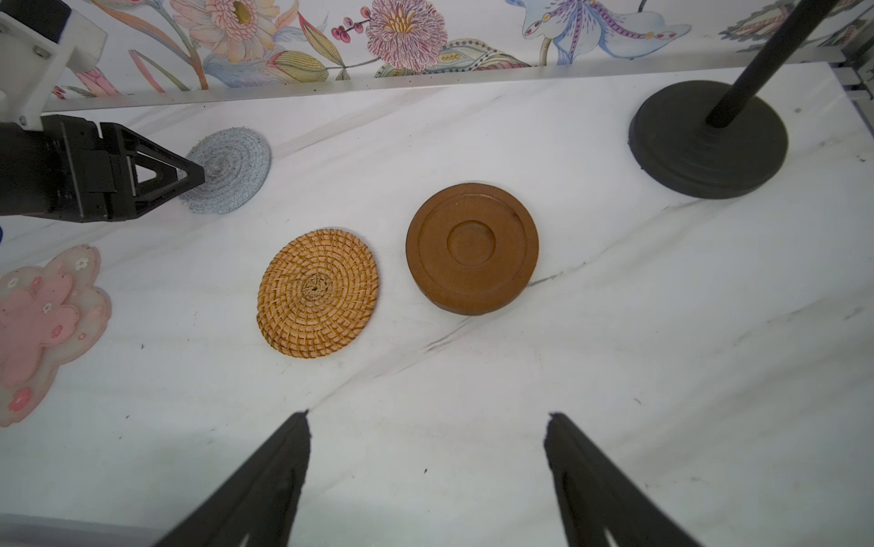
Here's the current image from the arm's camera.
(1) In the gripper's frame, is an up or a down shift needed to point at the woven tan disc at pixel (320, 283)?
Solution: In gripper coordinates, the vertical direction toward the woven tan disc at pixel (320, 283) is down.
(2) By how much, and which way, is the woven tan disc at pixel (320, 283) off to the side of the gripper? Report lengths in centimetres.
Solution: For the woven tan disc at pixel (320, 283): 9.4 centimetres to the left.
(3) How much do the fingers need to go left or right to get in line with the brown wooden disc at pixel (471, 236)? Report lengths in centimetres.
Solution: Close to 3.6 centimetres to the right.
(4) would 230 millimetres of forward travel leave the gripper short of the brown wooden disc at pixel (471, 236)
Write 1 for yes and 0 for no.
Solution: 0
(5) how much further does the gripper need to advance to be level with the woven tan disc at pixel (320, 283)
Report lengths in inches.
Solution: Looks like 6.5 inches.
